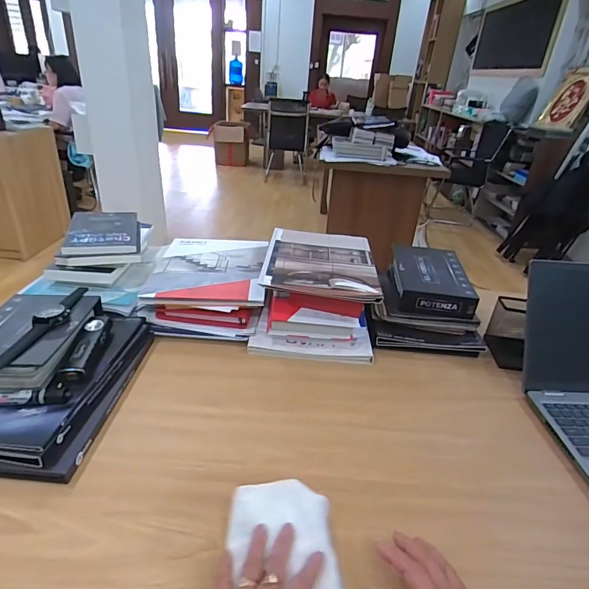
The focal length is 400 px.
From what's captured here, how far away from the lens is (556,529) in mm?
510

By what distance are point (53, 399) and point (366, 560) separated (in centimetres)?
43.5

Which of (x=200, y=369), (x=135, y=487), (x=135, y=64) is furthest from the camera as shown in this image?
(x=135, y=64)

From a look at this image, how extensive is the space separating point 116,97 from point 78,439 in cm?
194.0

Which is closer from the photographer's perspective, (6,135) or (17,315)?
(17,315)

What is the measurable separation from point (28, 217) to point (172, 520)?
2.464 metres

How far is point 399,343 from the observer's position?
769 mm

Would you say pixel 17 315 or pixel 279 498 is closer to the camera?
pixel 279 498

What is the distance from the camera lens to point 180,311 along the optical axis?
0.752 meters

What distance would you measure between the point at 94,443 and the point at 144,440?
0.204 ft

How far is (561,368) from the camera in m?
1.264

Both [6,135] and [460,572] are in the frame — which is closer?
[460,572]

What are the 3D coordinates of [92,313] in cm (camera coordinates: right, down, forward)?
(-34.5, 3.2, 68.5)

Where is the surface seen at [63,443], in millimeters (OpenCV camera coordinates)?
(-291, 187, 504)

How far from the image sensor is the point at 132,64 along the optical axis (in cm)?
190.5

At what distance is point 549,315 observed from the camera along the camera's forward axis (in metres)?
1.232

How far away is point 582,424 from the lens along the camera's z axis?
2.023 ft

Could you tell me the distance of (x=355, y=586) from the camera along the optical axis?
16.78 inches

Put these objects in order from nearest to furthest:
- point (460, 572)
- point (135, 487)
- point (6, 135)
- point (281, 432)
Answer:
point (460, 572), point (135, 487), point (281, 432), point (6, 135)

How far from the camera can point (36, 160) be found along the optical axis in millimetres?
2334

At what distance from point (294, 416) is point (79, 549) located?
0.308 meters

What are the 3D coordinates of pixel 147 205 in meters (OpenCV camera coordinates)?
(-0.822, -0.498, 2.236)

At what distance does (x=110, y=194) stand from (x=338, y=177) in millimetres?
1279
